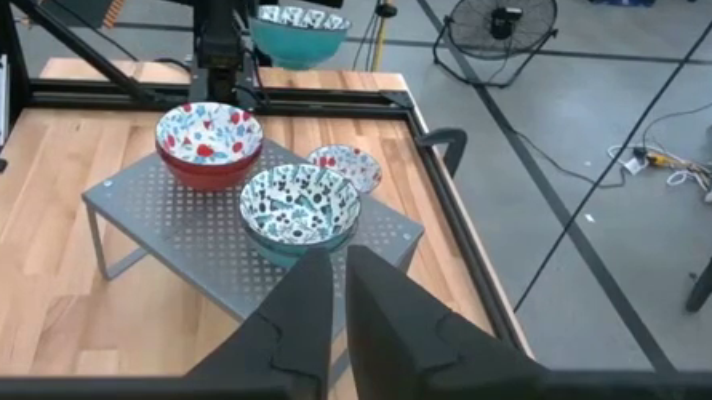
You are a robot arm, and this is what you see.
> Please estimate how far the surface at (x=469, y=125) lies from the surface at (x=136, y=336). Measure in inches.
88.7 inches
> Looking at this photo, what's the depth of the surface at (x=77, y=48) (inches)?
31.3 inches
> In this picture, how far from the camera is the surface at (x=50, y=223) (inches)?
26.9 inches
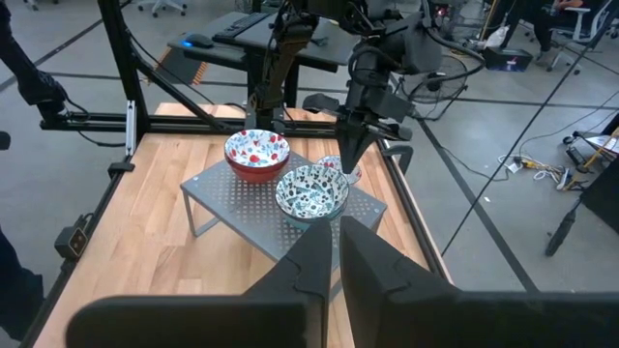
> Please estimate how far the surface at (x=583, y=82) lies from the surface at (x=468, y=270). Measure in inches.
151.7 inches
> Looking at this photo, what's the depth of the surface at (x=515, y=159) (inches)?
99.0 inches
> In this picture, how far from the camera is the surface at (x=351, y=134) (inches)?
18.9 inches
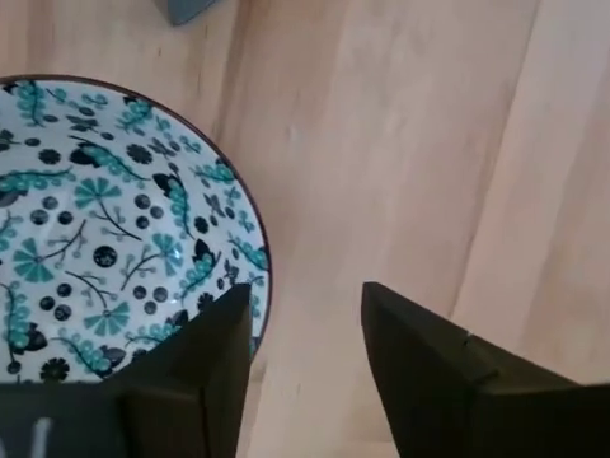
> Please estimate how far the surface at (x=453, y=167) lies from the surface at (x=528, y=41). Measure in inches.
2.7 inches
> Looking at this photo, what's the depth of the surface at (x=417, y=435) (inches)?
3.0 inches
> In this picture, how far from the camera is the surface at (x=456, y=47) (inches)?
7.7 inches
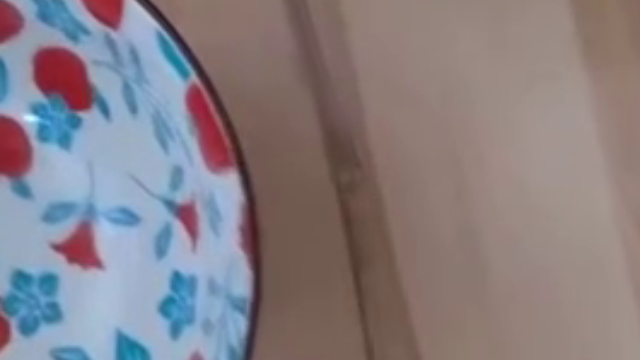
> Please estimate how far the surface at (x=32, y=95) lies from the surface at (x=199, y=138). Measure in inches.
2.1 inches
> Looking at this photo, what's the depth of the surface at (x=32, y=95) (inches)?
6.2 inches
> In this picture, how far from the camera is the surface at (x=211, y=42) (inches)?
6.8 inches
